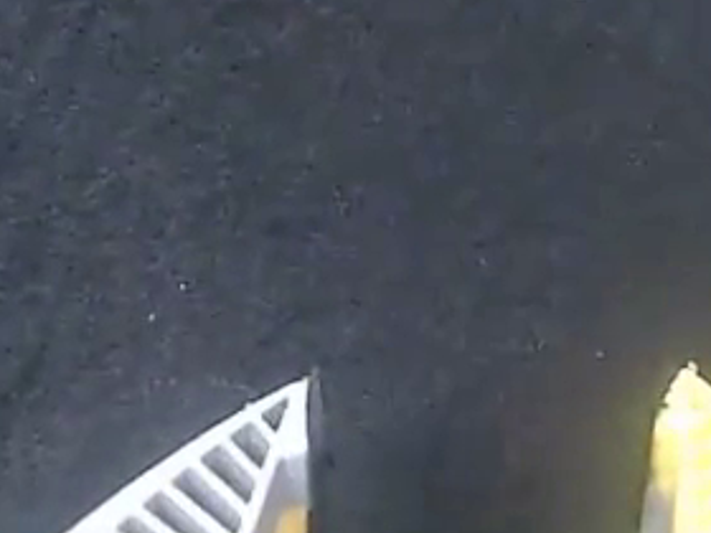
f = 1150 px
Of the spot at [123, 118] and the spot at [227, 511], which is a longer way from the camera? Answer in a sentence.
Between the spot at [123, 118] and the spot at [227, 511], the greater distance from the camera belongs to the spot at [123, 118].
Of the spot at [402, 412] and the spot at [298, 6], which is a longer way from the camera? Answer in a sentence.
Between the spot at [402, 412] and the spot at [298, 6], the greater distance from the camera belongs to the spot at [298, 6].
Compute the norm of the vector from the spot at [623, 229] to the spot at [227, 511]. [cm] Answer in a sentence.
As the crow flies, the spot at [623, 229] to the spot at [227, 511] is 13.1 centimeters.
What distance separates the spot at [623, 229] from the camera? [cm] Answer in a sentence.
The spot at [623, 229] has a depth from the camera of 22.0 centimeters.
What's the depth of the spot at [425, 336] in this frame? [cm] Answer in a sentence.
The distance from the camera to the spot at [425, 336] is 20.2 centimeters.
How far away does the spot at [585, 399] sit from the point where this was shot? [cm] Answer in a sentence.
Looking through the camera, the spot at [585, 399] is about 20.3 centimeters away.
